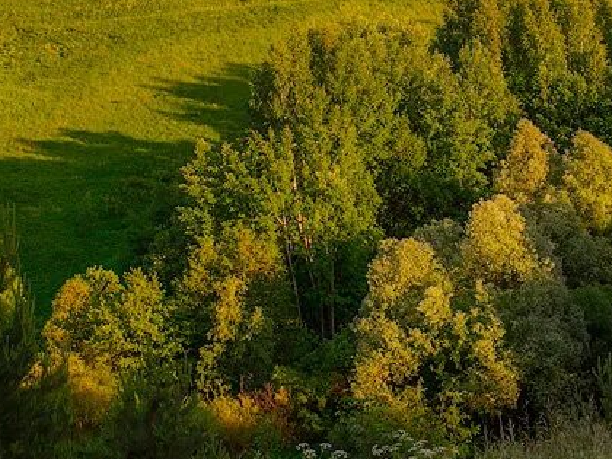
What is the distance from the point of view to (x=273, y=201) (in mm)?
40413

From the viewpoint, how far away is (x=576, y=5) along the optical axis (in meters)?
50.8

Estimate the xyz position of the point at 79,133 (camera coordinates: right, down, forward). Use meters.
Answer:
(-11.02, -4.85, 56.89)

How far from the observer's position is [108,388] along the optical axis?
33.3m

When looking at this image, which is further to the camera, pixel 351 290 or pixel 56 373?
pixel 351 290

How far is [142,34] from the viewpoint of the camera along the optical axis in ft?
219

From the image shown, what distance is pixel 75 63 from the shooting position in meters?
64.5

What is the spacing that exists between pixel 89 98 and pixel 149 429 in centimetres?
4536

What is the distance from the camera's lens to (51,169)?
5366 centimetres

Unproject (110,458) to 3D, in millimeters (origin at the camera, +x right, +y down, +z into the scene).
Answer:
(-2748, 3260, 16956)

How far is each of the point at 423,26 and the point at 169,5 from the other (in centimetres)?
1901

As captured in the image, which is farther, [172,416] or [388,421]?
[388,421]

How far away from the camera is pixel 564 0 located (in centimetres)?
5112

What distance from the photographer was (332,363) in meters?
35.4

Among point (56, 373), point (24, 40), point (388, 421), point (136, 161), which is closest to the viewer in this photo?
point (56, 373)

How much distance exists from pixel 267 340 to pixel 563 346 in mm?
10681

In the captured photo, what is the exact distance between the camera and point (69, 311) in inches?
1466

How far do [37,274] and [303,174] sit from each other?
11.6 metres

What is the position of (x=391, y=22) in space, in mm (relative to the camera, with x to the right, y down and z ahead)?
(4069, -10015, 52912)

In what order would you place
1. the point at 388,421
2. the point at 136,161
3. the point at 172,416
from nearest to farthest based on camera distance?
the point at 172,416 < the point at 388,421 < the point at 136,161

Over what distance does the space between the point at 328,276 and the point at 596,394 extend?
1319 centimetres

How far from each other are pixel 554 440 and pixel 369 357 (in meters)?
22.5
